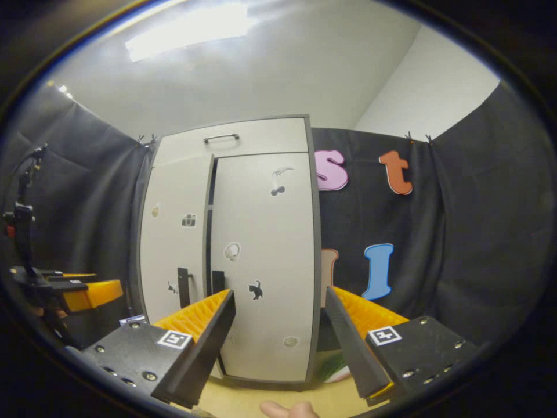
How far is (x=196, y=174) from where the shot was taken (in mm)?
436

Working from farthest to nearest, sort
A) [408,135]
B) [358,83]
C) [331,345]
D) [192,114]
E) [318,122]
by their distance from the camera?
[318,122], [192,114], [358,83], [408,135], [331,345]

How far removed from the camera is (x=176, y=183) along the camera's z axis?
43.9 cm

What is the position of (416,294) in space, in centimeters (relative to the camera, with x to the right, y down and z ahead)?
(70.3, 48.4, 66.5)

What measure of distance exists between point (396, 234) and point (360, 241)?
0.191m

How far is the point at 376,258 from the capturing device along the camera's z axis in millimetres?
725

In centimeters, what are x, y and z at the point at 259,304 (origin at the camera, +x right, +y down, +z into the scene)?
(-4.5, 25.4, 38.3)

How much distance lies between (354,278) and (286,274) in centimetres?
48.3

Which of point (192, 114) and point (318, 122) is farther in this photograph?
point (318, 122)

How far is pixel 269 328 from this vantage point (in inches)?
14.34

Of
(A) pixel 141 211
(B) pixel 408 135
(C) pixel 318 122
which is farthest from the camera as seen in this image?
(C) pixel 318 122

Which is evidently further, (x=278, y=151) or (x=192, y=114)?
(x=192, y=114)

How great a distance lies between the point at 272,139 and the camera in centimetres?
49.5

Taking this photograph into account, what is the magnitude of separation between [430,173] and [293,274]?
960 mm

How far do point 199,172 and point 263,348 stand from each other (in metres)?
0.540

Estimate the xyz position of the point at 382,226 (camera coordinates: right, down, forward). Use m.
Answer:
(0.472, 0.086, 0.748)

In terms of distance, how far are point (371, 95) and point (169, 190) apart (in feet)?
7.666

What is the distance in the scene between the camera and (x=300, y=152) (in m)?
0.478

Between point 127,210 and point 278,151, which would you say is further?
point 127,210

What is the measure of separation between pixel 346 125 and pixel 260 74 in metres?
1.411

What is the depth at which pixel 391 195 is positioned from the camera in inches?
30.28

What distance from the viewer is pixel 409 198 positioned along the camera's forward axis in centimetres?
75.7

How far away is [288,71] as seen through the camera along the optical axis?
4.579 feet
